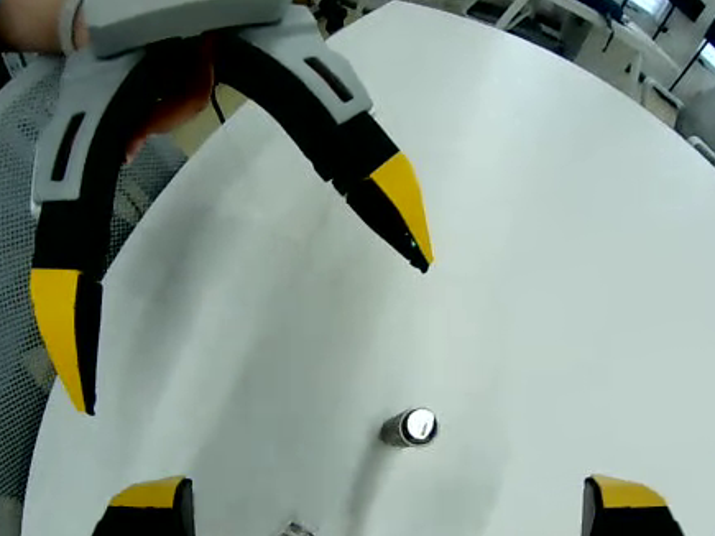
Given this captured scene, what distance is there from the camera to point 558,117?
33.5cm

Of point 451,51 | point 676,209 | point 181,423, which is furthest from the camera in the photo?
point 451,51

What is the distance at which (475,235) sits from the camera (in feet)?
0.762

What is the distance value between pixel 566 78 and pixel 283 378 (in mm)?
560

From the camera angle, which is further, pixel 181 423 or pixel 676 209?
pixel 676 209

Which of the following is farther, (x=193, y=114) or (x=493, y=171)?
(x=493, y=171)

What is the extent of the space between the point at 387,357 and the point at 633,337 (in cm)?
19.7

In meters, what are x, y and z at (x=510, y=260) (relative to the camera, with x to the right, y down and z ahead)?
(0.106, -0.007, 0.225)

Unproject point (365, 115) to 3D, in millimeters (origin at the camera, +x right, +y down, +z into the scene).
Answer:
(2, -63, 134)

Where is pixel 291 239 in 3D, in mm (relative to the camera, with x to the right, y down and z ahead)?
(-42, -19, 221)

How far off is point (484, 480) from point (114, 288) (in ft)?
0.868

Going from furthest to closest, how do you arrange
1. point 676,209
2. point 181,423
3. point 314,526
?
1. point 676,209
2. point 181,423
3. point 314,526

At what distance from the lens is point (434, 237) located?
0.750ft

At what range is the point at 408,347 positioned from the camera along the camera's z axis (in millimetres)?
190

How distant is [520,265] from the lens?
223 mm

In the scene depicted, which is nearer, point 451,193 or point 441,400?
point 441,400

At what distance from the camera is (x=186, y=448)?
154 millimetres

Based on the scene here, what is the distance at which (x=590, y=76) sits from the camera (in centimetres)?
44.3

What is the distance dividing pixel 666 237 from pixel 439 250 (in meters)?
0.279

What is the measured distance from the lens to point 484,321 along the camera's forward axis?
0.201 meters

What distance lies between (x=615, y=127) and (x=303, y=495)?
544 mm

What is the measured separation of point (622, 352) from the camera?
0.195 metres

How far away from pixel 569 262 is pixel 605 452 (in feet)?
0.471
